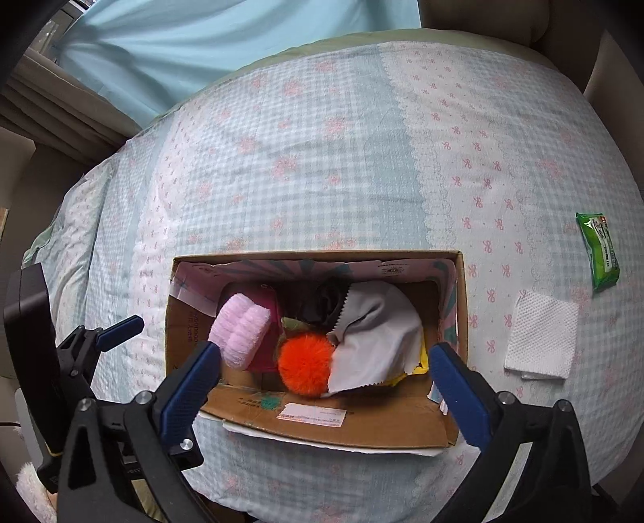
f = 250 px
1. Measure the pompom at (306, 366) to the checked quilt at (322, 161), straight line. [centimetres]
28.7 cm.
